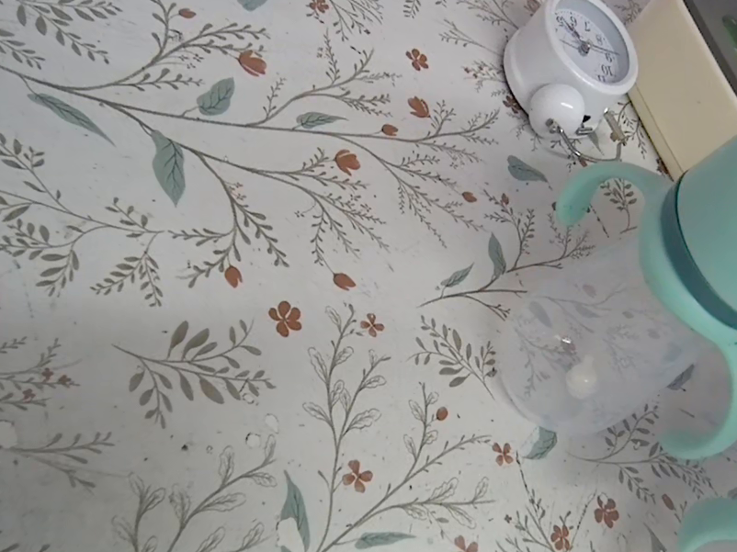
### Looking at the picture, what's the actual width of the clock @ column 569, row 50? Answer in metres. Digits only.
0.093

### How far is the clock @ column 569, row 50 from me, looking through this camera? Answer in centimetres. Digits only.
40.7

